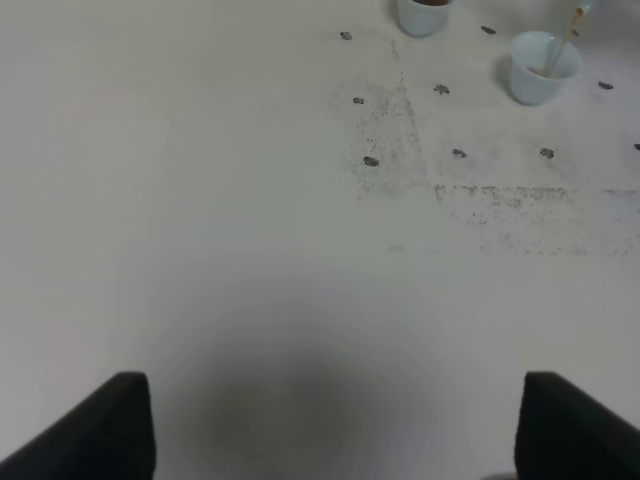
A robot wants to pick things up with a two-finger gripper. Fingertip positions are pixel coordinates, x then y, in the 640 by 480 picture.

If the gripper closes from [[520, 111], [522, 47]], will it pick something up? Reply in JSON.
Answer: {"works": true}

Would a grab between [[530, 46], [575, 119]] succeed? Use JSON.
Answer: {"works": true}

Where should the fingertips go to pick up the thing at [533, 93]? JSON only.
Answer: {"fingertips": [[489, 61], [578, 101]]}

